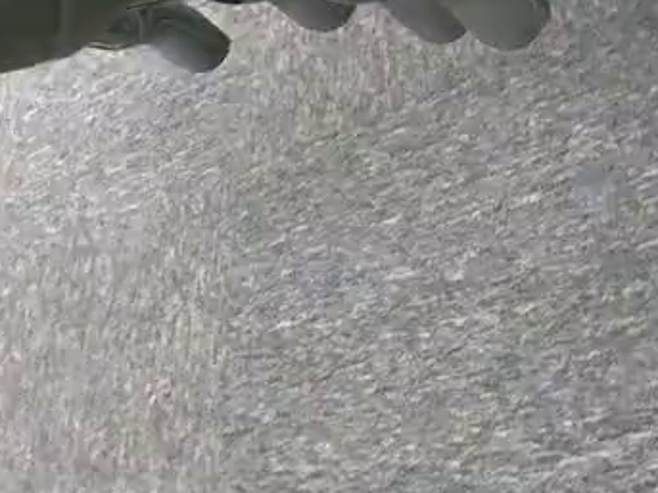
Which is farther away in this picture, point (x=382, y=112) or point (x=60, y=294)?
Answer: point (x=60, y=294)
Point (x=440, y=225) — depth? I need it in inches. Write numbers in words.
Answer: twenty-nine inches
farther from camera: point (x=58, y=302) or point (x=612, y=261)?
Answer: point (x=58, y=302)
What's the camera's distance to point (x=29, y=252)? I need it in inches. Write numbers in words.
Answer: forty-six inches
